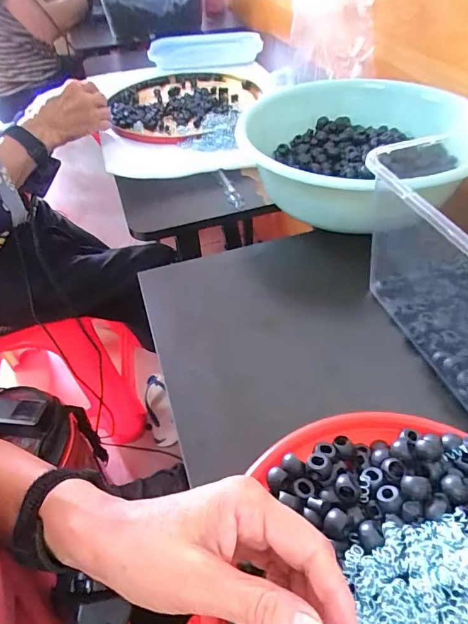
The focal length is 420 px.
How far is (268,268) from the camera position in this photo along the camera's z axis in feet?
1.657

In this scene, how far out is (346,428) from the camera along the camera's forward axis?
0.323m

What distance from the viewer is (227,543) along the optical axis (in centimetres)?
20.3

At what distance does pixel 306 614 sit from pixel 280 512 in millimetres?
42

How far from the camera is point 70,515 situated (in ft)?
0.748

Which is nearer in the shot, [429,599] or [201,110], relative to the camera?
[429,599]

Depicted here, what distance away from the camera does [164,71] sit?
870mm

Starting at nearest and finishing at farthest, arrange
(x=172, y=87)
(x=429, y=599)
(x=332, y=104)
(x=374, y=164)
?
1. (x=429, y=599)
2. (x=374, y=164)
3. (x=332, y=104)
4. (x=172, y=87)

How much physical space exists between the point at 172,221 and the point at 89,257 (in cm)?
29.7

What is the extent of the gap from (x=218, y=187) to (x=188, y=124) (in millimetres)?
176

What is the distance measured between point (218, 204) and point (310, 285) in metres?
0.178

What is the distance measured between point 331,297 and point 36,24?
116.6cm

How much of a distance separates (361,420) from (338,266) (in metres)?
0.218

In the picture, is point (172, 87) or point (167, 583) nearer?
point (167, 583)

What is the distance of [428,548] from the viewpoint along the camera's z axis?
242mm

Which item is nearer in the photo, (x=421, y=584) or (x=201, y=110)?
(x=421, y=584)

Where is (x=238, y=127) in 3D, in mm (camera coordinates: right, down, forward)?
(5, -221, 506)

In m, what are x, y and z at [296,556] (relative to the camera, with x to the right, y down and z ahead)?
(0.029, 0.114, 0.197)

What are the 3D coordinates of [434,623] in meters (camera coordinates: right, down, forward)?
(0.104, 0.162, 0.220)

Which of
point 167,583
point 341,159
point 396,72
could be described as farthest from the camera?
point 396,72

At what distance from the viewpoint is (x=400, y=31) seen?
2.236 feet

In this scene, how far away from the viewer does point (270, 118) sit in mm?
676

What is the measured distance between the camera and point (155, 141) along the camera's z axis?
2.216ft
